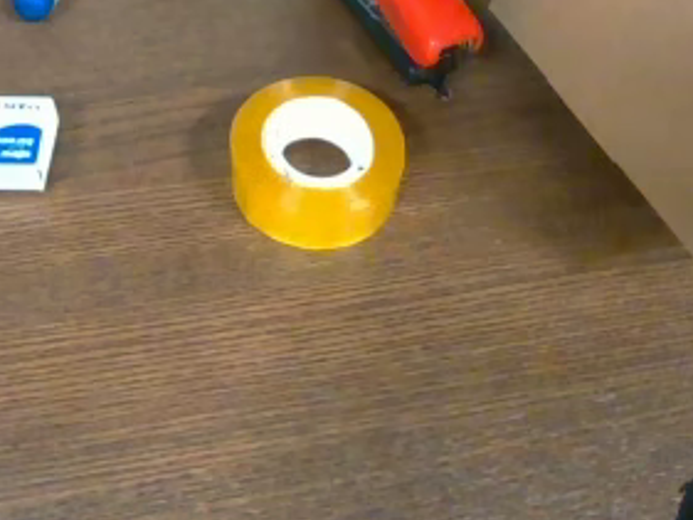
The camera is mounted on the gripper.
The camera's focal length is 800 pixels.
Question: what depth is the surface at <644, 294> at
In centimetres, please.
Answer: approximately 24.7 cm

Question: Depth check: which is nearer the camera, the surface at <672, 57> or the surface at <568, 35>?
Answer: the surface at <672, 57>

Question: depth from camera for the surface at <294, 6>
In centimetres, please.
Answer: approximately 30.6 cm

